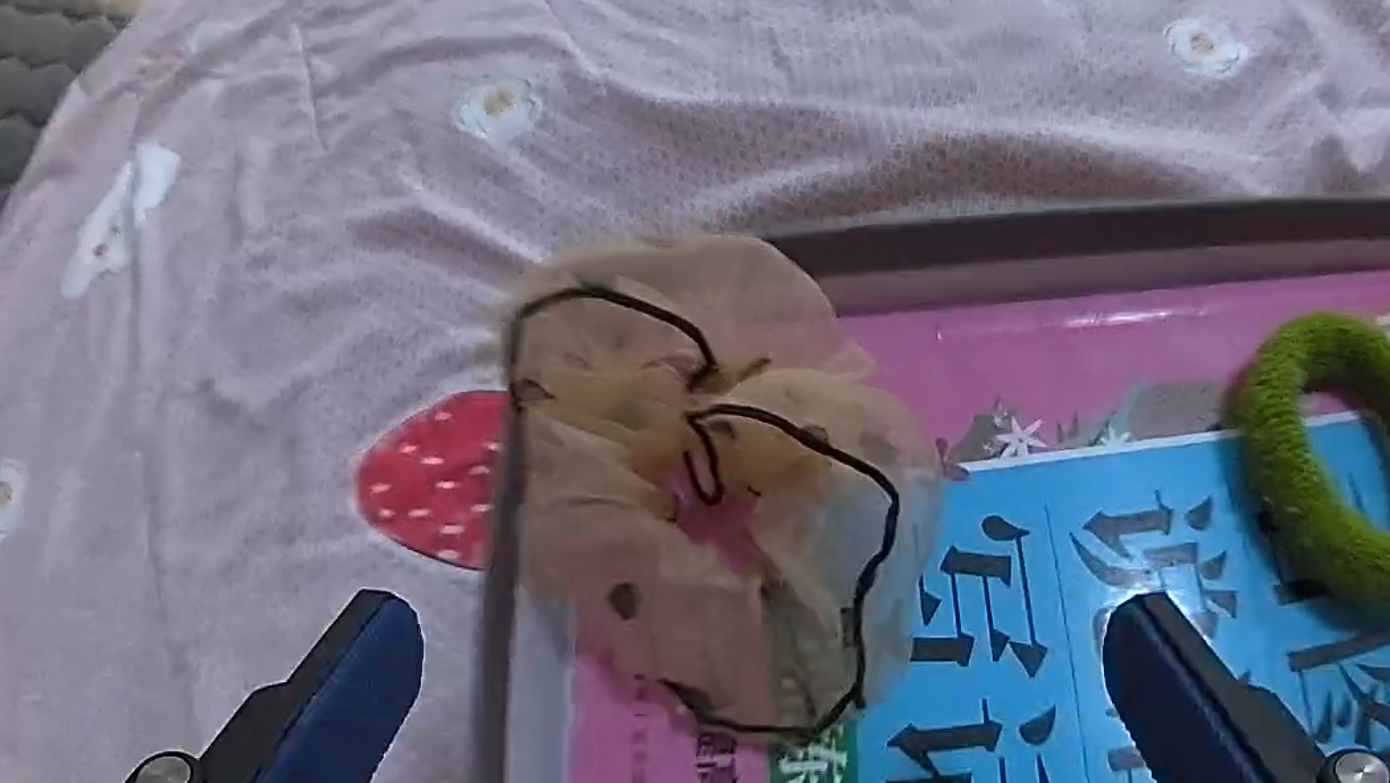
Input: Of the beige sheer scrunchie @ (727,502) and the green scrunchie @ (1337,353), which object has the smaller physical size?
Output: the green scrunchie
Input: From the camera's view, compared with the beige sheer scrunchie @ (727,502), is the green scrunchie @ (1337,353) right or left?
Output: right
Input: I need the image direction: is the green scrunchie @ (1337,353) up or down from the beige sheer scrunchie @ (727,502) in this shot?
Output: up
